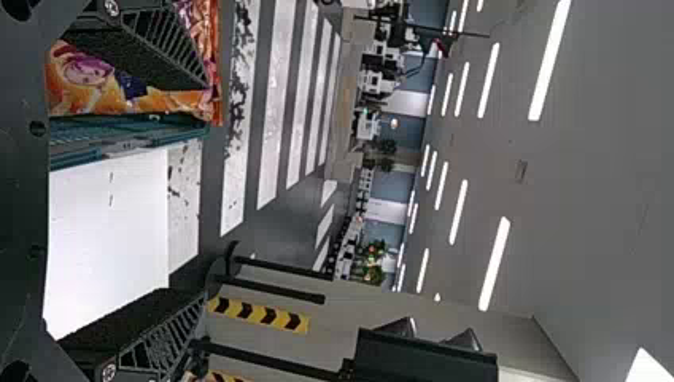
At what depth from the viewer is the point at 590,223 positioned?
2.508m

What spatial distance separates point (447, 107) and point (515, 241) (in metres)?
6.665

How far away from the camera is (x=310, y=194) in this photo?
5851mm

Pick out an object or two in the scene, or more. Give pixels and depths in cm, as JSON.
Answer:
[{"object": "crate", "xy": [131, 139], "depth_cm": 35.7}, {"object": "orange bag", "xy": [88, 99], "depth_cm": 38.0}]

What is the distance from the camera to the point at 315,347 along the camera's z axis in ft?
8.318

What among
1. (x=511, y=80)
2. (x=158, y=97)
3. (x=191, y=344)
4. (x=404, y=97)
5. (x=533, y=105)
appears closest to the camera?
(x=158, y=97)

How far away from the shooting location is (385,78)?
949.4 centimetres

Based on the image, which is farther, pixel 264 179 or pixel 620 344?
pixel 264 179

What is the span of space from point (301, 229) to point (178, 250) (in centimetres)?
344.9

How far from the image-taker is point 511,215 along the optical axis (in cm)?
399.0

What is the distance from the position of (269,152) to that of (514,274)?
9.345 feet

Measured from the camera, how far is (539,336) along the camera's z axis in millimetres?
2784

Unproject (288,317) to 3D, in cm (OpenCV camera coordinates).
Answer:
(-36.4, 96.0, 257.7)

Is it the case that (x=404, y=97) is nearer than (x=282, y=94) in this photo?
No

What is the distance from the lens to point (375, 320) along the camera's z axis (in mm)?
2717

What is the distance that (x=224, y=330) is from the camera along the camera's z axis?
265.2 cm

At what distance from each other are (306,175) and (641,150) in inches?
153.86

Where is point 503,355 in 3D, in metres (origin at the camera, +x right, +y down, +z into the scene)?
(1.200, 1.204, 2.473)
